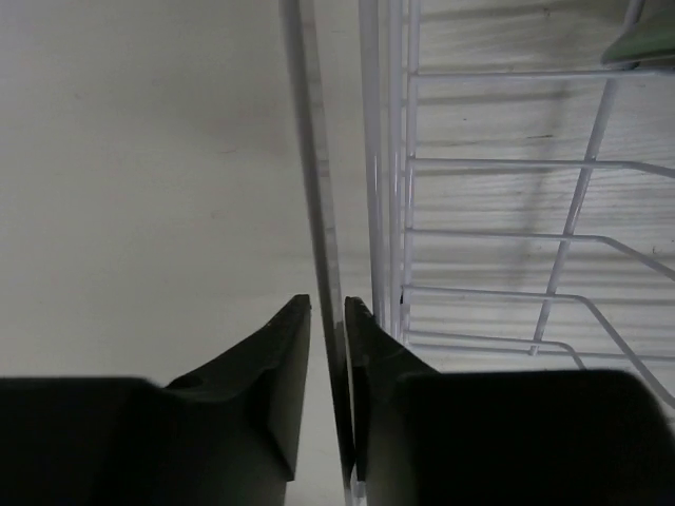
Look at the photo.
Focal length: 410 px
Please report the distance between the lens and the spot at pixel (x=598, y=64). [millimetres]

Around 147 mm.

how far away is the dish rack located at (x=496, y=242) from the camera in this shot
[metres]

Estimated at 0.198 m.

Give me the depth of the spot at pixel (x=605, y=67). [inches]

It's 5.8 in away.

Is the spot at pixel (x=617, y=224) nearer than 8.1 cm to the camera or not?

no

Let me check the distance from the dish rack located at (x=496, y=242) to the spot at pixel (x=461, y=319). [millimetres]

Roughly 53 mm.

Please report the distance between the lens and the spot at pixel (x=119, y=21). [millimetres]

I'd say 159 mm.

